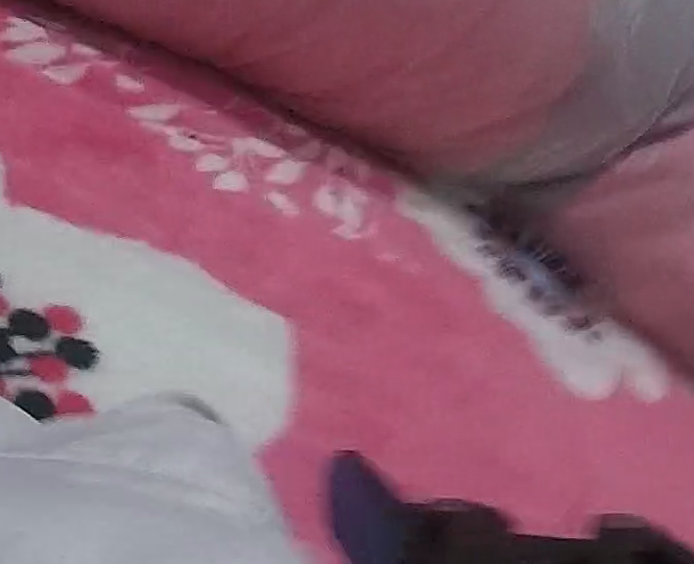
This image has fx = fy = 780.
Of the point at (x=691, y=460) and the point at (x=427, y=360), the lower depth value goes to the point at (x=427, y=360).
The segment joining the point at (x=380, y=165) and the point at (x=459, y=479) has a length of 7.7 inches.
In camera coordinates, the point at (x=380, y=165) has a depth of 14.8 inches.
